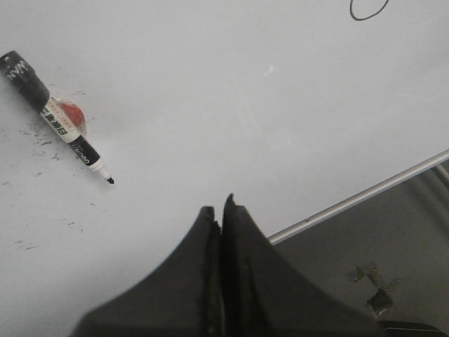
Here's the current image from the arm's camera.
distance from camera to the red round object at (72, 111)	12 inches.
